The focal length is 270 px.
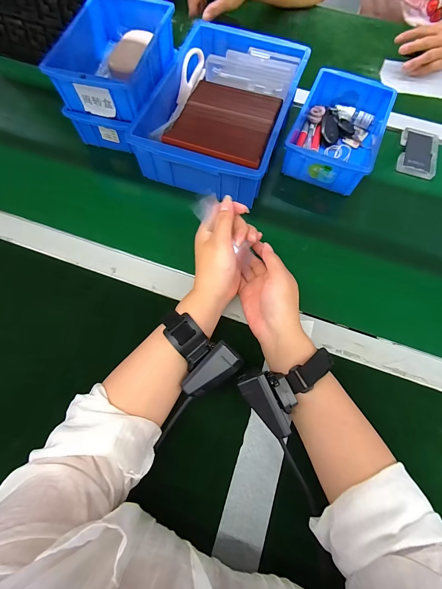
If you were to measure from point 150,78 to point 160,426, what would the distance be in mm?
498

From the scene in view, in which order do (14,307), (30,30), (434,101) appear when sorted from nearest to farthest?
(14,307) → (30,30) → (434,101)

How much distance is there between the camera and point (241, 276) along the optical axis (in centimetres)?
37.4

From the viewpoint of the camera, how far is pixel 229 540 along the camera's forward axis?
0.967 feet

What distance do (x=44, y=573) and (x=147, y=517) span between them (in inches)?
4.46

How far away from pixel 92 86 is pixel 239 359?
1.399ft

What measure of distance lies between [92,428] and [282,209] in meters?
0.416

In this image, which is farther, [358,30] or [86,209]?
[358,30]

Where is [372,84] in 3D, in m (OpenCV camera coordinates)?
(0.260, -0.360, 0.467)

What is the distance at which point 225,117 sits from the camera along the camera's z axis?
0.411 metres

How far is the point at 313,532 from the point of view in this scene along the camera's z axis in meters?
0.268

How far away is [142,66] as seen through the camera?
1.293 feet

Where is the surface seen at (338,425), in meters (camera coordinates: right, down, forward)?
(0.117, 0.131, 0.272)

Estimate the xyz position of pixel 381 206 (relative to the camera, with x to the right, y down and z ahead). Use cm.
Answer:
(26.6, -14.7, 45.4)

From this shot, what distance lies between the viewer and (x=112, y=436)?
251 mm

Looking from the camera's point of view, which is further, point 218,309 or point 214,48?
point 214,48

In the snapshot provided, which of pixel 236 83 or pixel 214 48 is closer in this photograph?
pixel 236 83

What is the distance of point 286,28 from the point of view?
2.070 ft

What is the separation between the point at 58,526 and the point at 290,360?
0.236 m

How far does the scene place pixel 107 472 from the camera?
254 millimetres

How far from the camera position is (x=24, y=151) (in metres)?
0.448

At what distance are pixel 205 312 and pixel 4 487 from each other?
23.5 centimetres

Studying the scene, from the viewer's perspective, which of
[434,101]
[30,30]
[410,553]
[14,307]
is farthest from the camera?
[434,101]
